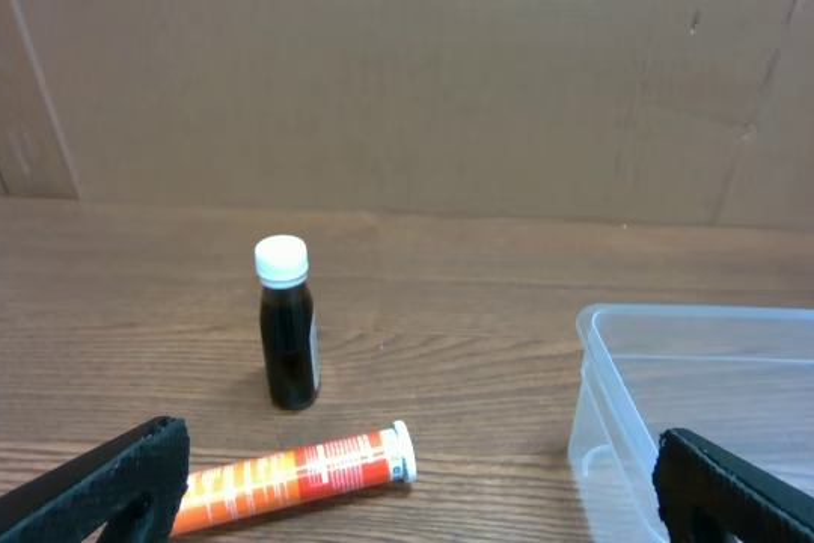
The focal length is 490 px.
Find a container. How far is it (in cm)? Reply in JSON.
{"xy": [775, 379], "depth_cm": 29.4}
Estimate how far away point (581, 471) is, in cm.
27.9
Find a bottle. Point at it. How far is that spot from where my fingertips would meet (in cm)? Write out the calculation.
Where the fingertips would meet: pixel (417, 447), depth ≈ 9.5 cm
Bottle: pixel (287, 317), depth ≈ 29.1 cm
Forward = object depth − fingertip depth = 29.1 − 9.5 = 19.6 cm
Right of the fingertips ≈ -7.9 cm
Down from the fingertips ≈ -0.8 cm
Total distance = √(forward² + right² + down²) = √(19.6² + (-7.9)² + (-0.8)²) = 21.1 cm
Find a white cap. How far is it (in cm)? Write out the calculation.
Position in the image: (279, 249)
Edge pixels: (255, 262), (308, 262)
Span in the image = 308 − 255 = 53 px
Real span ≈ 3.0 cm
Distance = focal length × real span ÷ span in the image = 490 × 3.0 ÷ 53 = 27.7 cm
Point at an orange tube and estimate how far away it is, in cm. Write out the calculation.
Position in the image: (253, 487)
Edge pixels: (283, 453), (294, 504)
Span in the image = √((294 − 283)² + (504 − 453)²) = 52 px
Real span ≈ 2.6 cm
Distance = focal length × real span ÷ span in the image = 490 × 2.6 ÷ 52 = 24.5 cm
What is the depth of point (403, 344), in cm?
39.3
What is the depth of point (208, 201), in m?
0.616
